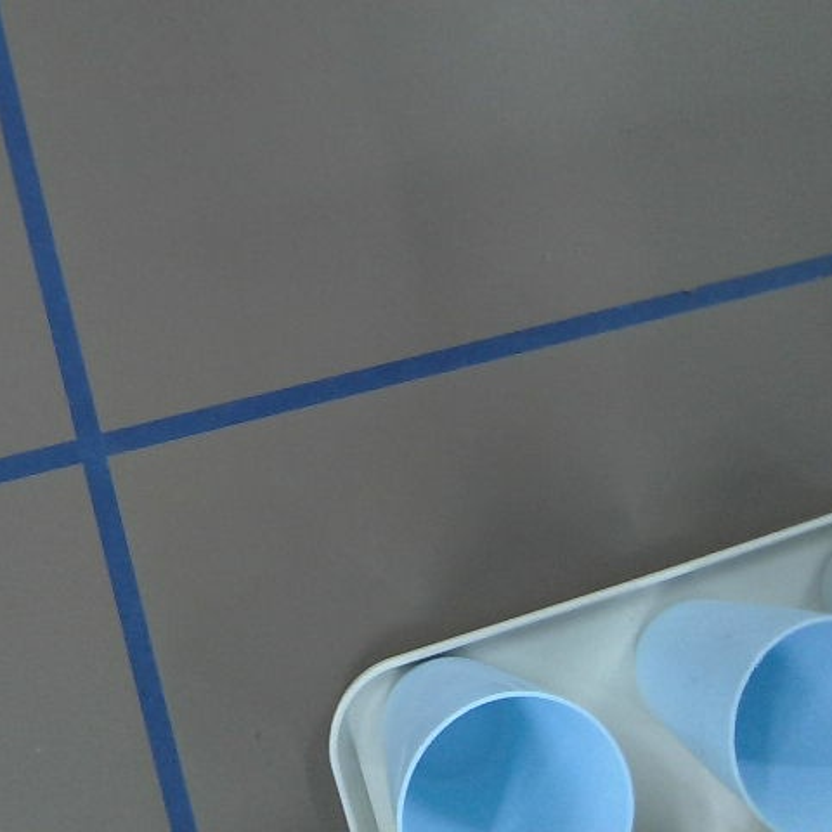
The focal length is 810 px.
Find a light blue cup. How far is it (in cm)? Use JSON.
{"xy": [489, 753], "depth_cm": 32.6}
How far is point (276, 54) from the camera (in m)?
0.34
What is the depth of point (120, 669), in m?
0.32
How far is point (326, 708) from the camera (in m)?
0.33
